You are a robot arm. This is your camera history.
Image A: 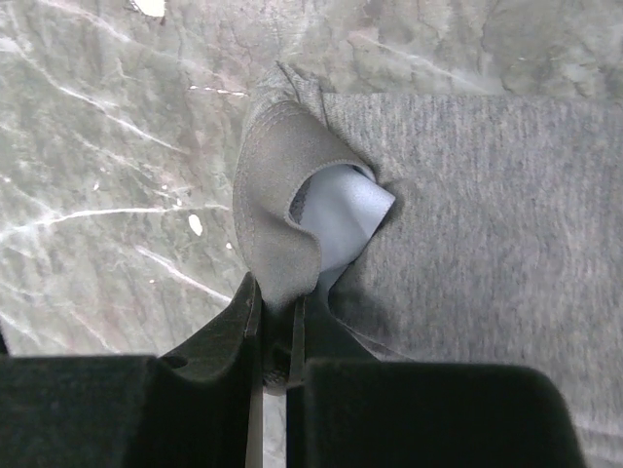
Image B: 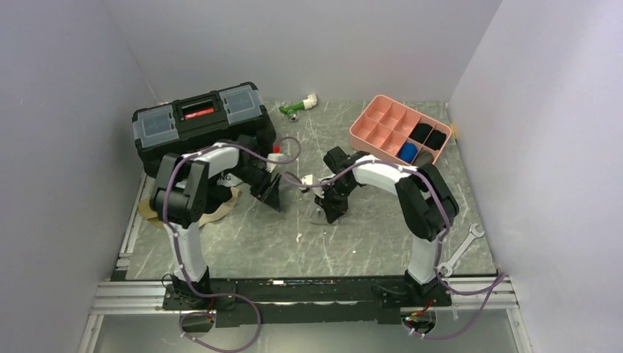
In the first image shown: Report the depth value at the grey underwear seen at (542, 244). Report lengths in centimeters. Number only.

11.8

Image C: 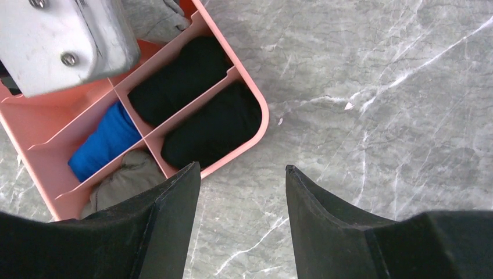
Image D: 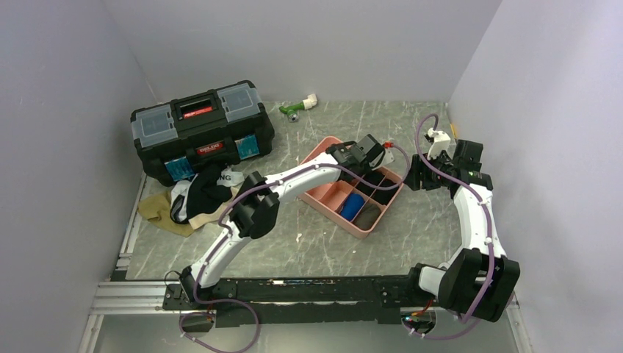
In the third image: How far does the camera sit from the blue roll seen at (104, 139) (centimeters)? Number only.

26.2

